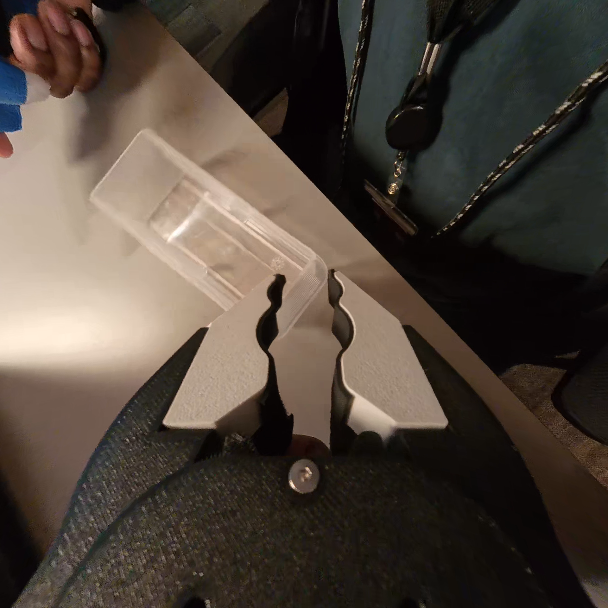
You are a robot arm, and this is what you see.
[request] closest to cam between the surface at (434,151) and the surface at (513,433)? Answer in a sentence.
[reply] That would be the surface at (513,433).
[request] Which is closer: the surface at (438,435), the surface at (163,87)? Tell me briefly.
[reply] The surface at (438,435), by the look of it.
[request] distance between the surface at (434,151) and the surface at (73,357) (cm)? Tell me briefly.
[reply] Roughly 30.5 cm.
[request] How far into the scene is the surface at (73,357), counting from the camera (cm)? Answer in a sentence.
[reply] The surface at (73,357) sits about 19.2 cm away.
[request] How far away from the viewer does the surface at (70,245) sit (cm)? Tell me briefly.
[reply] 20.4 cm, roughly.
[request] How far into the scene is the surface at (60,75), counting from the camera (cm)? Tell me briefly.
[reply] Roughly 19.3 cm from the viewpoint.
